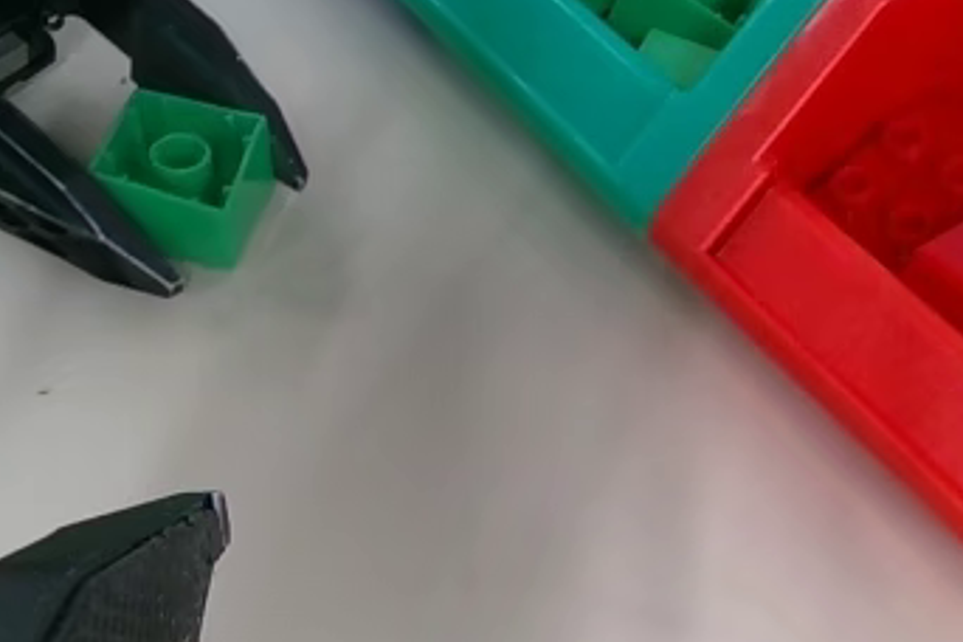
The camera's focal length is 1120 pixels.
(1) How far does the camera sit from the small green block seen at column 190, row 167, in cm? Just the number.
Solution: 24.1
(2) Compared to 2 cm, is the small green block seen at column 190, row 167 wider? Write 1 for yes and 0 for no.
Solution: 1
